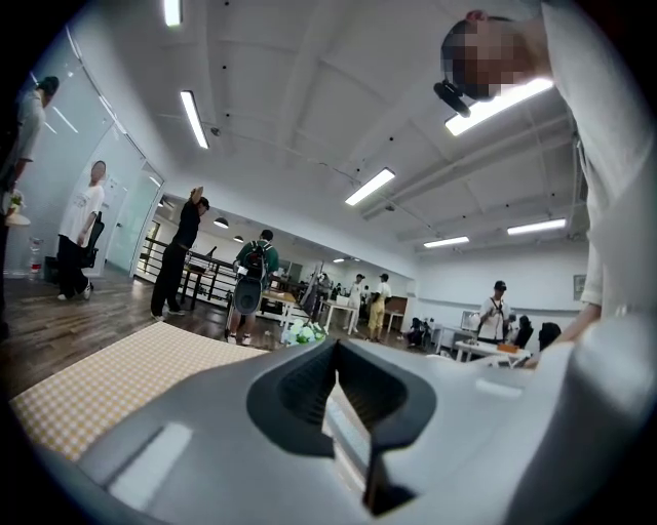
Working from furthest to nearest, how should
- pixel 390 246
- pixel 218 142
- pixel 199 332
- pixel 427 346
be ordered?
1. pixel 390 246
2. pixel 427 346
3. pixel 218 142
4. pixel 199 332

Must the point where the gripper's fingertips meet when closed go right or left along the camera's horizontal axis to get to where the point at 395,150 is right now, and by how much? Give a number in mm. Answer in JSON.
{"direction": "right", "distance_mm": 1072}

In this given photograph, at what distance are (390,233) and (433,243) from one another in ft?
4.518

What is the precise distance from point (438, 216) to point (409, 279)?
95.55 inches

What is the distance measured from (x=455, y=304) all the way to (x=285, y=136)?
19.495ft

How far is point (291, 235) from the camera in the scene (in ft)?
11.455

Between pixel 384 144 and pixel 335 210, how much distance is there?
2033 millimetres

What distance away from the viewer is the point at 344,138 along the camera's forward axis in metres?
2.322

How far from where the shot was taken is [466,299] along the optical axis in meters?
3.468

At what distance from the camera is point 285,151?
2.820 meters

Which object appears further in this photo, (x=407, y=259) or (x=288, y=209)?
(x=407, y=259)

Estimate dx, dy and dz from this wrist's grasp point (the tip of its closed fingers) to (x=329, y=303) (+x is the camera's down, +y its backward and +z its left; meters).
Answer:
(0.927, -3.418, 0.071)

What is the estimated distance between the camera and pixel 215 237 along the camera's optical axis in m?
4.794

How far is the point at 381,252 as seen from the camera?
4.409m

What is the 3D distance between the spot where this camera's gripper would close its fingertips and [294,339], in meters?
0.426

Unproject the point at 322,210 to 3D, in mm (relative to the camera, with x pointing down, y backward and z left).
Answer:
(-1269, -3779, 222)

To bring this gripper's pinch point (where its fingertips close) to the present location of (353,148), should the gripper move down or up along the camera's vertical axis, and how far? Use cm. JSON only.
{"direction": "up", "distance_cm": 213.5}

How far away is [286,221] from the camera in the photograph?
11.201 ft

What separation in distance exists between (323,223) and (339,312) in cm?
256.5

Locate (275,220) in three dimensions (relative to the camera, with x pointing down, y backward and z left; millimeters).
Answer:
(-905, -3314, 1261)

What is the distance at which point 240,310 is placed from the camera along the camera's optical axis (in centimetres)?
179.4

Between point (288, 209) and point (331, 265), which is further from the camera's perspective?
point (331, 265)

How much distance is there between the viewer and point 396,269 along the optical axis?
4609 millimetres

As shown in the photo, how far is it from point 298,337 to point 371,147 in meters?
2.982

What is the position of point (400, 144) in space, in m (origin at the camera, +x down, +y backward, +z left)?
(-1.902, -2.036, -1.120)

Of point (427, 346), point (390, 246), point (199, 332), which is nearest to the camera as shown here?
point (199, 332)

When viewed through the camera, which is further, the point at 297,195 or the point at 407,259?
the point at 407,259
